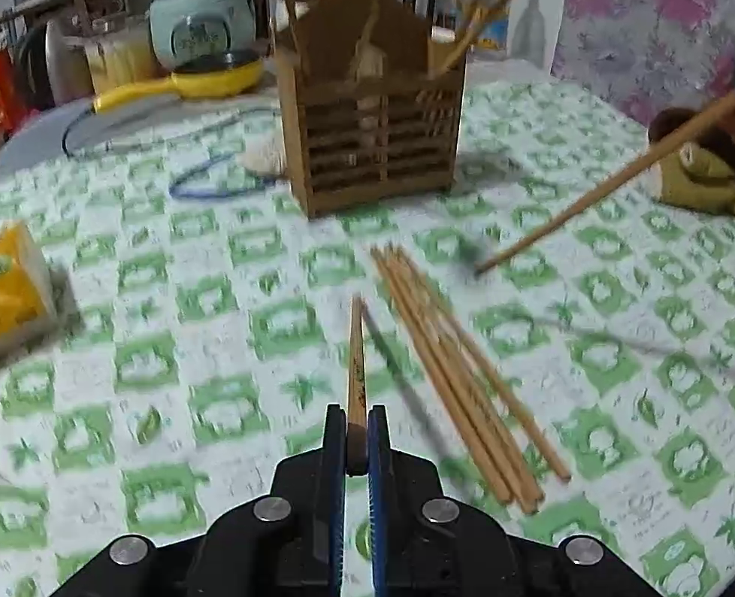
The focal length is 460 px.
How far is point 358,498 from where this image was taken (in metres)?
0.214

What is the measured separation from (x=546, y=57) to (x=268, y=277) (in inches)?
35.10

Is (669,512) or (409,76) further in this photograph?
(409,76)

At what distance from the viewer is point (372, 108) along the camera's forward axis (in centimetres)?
34.2

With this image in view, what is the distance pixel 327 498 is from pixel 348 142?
32.1 centimetres

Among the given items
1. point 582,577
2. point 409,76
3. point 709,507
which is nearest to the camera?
point 582,577

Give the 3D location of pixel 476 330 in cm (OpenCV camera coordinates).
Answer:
(7.2, 2.1, 29.8)

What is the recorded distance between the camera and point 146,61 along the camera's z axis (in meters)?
0.792

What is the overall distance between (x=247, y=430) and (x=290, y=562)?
185mm

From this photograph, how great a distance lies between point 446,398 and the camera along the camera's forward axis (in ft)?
0.837

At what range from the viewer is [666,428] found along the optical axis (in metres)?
0.235

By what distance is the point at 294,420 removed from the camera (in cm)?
24.7

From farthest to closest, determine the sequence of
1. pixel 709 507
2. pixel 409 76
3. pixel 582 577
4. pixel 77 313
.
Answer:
pixel 409 76 → pixel 77 313 → pixel 709 507 → pixel 582 577

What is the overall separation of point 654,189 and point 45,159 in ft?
2.540

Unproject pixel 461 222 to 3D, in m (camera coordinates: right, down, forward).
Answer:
(0.079, -0.064, 0.384)

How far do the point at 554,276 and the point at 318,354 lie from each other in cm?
18.9

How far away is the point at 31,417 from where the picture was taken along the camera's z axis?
0.762 feet

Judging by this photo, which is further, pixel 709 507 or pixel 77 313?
pixel 77 313

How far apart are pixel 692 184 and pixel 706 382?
267 millimetres

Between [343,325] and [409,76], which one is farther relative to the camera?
[409,76]

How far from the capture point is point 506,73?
726 millimetres

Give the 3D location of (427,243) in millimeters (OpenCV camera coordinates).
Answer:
(47, -44, 364)

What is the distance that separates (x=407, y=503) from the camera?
79mm
